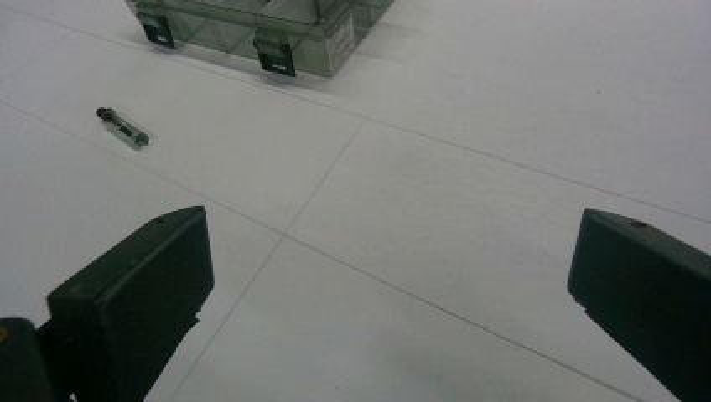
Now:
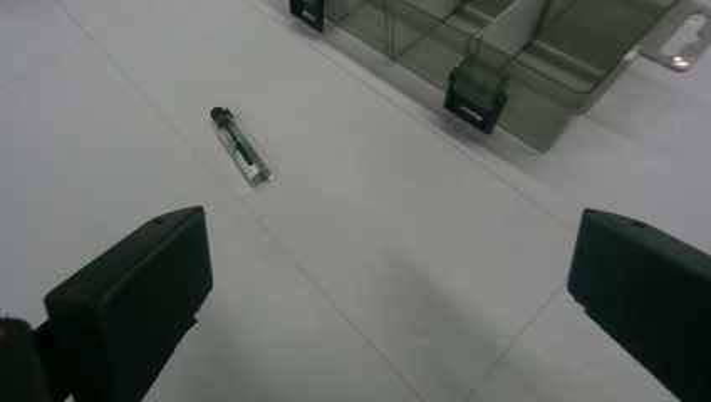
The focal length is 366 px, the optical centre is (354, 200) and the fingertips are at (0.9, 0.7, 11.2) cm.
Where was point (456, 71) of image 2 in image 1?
[256, 39]
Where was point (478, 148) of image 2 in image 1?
[291, 87]
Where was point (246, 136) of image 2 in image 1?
[127, 121]
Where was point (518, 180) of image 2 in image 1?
[318, 97]
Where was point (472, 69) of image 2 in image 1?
[264, 35]
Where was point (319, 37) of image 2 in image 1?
[173, 52]
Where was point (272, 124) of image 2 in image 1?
[146, 111]
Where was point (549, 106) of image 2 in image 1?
[314, 43]
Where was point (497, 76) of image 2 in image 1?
[276, 33]
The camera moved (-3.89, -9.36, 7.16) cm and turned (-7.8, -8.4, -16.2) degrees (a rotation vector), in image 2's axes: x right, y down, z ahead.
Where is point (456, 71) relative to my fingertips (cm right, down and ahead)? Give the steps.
Same point in image 1: (256, 39)
Lens distortion: small
Corrected for the turn = (256, 39) rotated by (7.8, 8.4, 16.2) degrees = (364, -35)
Disparity in y = -35 - 71 = -106 px
Pixels from centre = -35 - 200 = -235 px
Depth = (focal length * move down - pixels from centre * move ahead) / disparity = (366 * (-9.36) - (-235) * 7.16) / (-106) = (-3425.76 - (-1682.6)) / (-106) = -1743.16 / (-106) = 16.4 cm
Right of the camera = (x - centre x) * depth / focal length = (456 - 354) * 16.4 / 366 = 4.6 cm
Down from the camera = (y - centre y) * depth / focal length = (71 - 200) * 16.4 / 366 = -5.8 cm
From the fingertips = (right, down, depth) - fingertips = (4.6, -5.8, 16.4) - (0.9, 0.7, 11.2) = (3.7, -6.5, 5.2) cm
If I closed now, would that point be between the fingertips? no
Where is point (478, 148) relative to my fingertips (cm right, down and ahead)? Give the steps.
Same point in image 1: (291, 87)
Lens distortion: small
Corrected for the turn = (291, 87) rotated by (7.8, 8.4, 16.2) degrees = (385, 25)
Disparity in y = 25 - 148 = -123 px
Pixels from centre = 25 - 200 = -175 px
Depth = (focal length * move down - pixels from centre * move ahead) / disparity = (366 * (-9.36) - (-175) * 7.16) / (-123) = (-3425.76 - (-1253)) / (-123) = -2172.76 / (-123) = 17.7 cm
Right of the camera = (x - centre x) * depth / focal length = (478 - 354) * 17.7 / 366 = 6.0 cm
Down from the camera = (y - centre y) * depth / focal length = (148 - 200) * 17.7 / 366 = -2.5 cm
From the fingertips = (right, down, depth) - fingertips = (6.0, -2.5, 17.7) - (0.9, 0.7, 11.2) = (5.1, -3.2, 6.5) cm
If I closed now, would that point be between the fingertips? no
